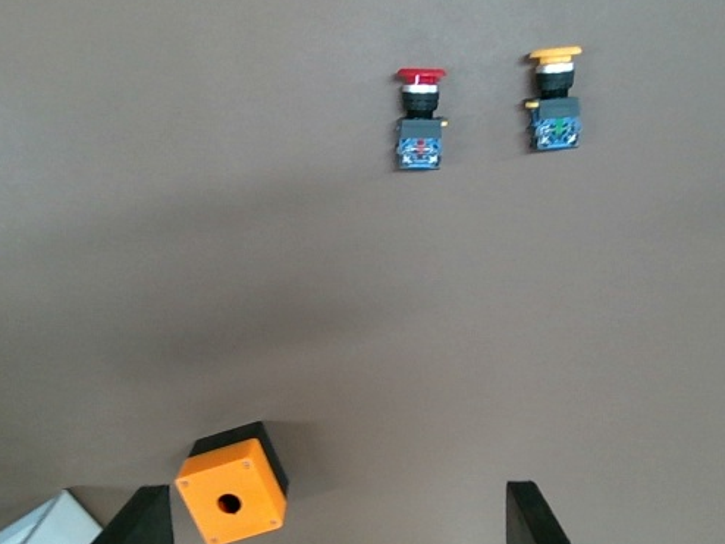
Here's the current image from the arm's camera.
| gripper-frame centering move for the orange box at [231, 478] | 11 cm left, 14 cm down |
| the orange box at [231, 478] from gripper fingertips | 36 cm |
